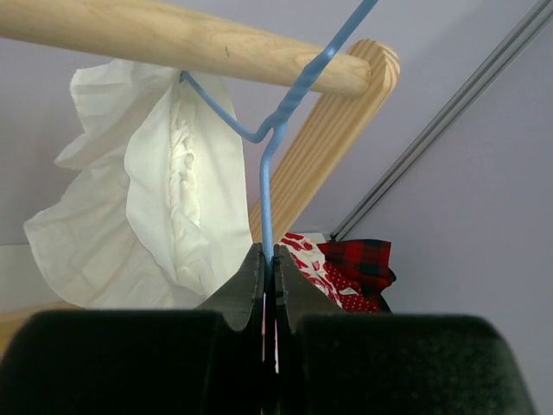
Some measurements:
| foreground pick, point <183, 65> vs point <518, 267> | point <183, 65> |
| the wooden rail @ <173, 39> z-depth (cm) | 16.1 |
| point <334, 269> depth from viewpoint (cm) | 74.2 |
